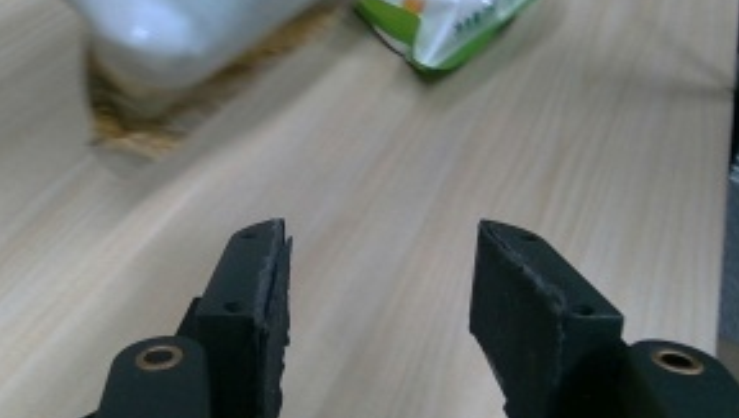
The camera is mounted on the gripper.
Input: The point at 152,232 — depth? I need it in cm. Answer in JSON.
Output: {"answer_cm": 18.8}
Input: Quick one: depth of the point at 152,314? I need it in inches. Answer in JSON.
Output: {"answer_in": 6.6}
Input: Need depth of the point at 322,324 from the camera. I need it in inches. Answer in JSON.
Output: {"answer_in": 6.9}
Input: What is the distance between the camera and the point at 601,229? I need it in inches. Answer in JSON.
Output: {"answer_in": 8.5}
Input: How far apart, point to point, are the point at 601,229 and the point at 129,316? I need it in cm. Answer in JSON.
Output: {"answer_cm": 17.1}
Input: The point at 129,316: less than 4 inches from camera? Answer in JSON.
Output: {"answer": false}
